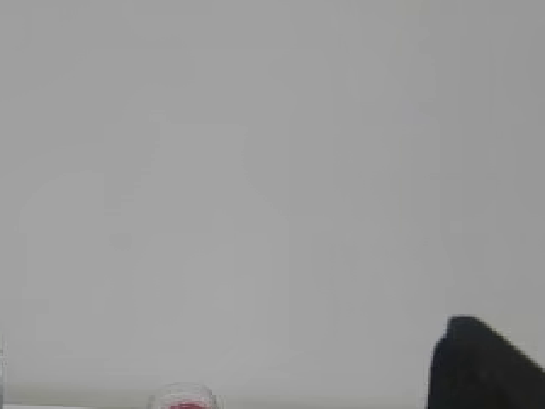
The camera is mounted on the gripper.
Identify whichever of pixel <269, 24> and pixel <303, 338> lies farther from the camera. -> Pixel <303, 338>
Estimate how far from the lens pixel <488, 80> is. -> 0.493 meters
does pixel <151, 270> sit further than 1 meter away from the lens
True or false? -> False
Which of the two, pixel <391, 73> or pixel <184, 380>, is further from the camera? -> Pixel <184, 380>
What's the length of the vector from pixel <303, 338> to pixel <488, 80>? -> 0.228 meters
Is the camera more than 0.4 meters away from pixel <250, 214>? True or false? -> True
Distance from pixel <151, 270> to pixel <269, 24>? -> 0.200 meters
